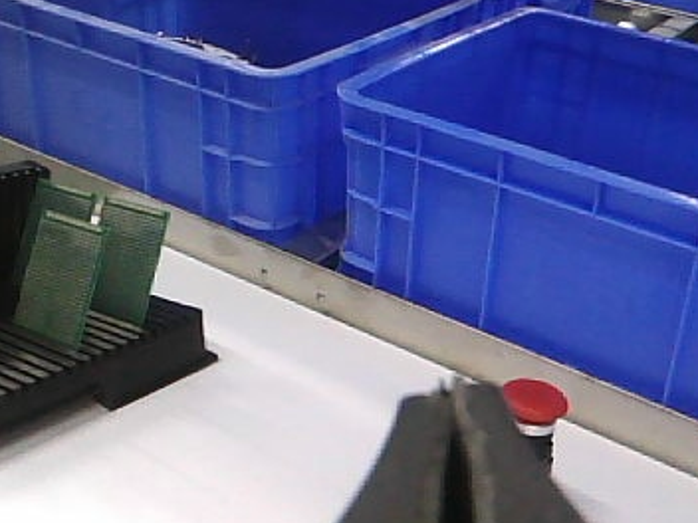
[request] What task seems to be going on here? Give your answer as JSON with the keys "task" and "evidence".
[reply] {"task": "probably handling or sorting thin green boards with a gripper", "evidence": "green boards stand upright in a slotted rack, with a dark gripper in the foreground and bins nearby"}
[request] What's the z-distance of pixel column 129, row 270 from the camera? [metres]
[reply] approx. 0.652 m
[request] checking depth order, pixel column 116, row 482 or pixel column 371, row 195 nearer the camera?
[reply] pixel column 116, row 482
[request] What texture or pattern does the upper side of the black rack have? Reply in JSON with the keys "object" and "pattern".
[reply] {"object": "black rack", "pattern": "parallel ridges with slots between them"}
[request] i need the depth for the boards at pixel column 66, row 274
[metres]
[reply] approx. 0.623 m
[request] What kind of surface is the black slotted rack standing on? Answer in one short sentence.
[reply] It stands on a smooth, plain white surface.
